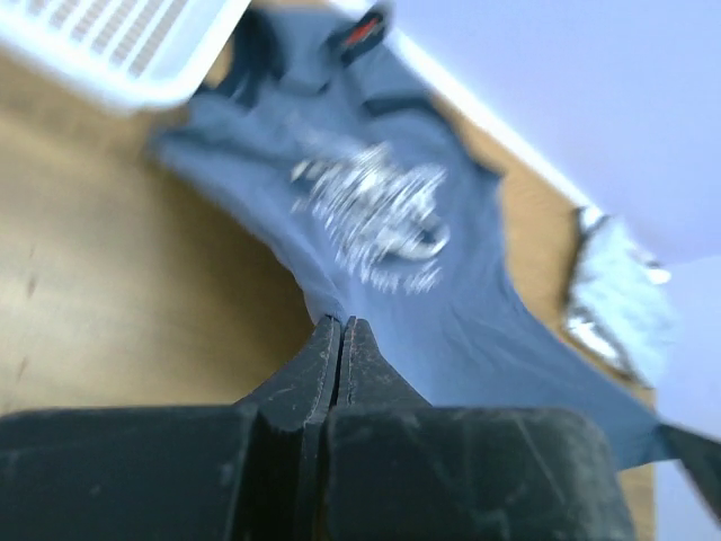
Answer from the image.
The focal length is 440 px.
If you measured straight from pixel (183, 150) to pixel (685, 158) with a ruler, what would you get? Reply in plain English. Around 69.0 centimetres, point to point.
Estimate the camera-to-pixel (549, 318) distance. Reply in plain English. It's roughly 67.0 centimetres from the lens.
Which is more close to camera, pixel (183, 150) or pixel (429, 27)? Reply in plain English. That's pixel (183, 150).
